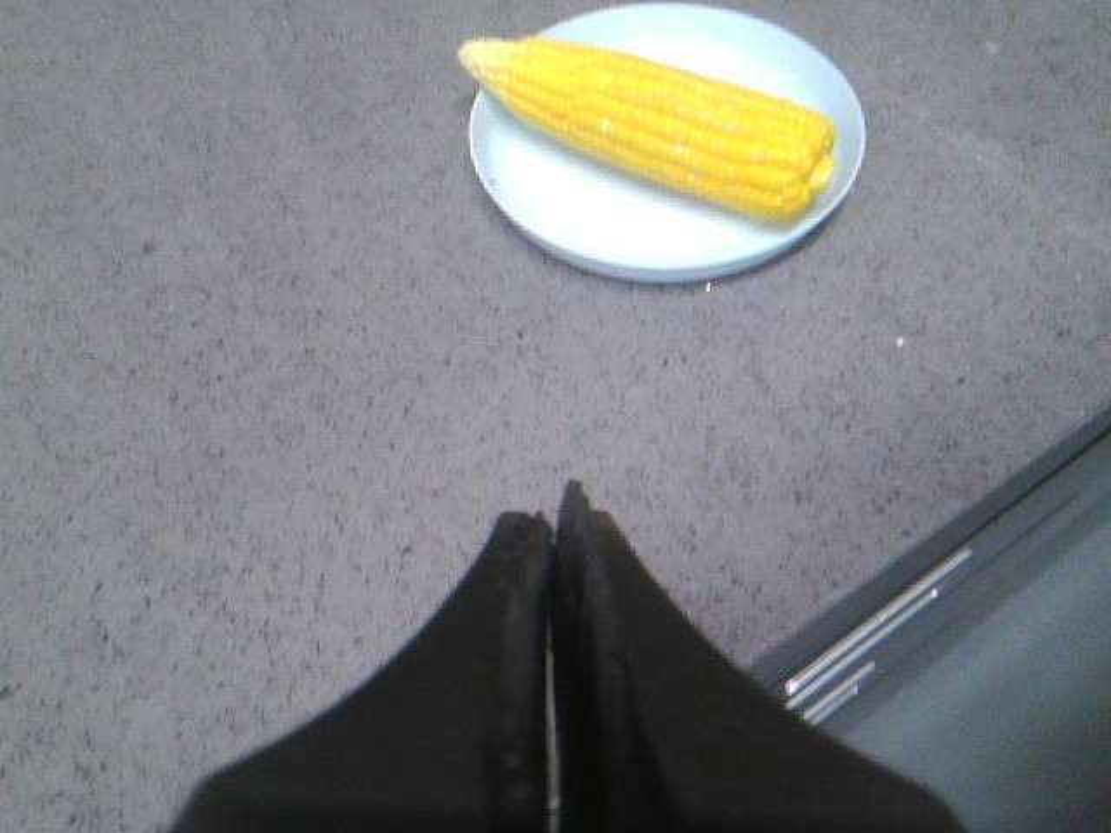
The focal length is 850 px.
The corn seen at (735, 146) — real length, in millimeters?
about 180 mm
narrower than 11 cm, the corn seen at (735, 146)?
yes
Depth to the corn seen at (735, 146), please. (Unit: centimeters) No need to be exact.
about 36 cm
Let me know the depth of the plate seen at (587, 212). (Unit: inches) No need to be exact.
about 15 in
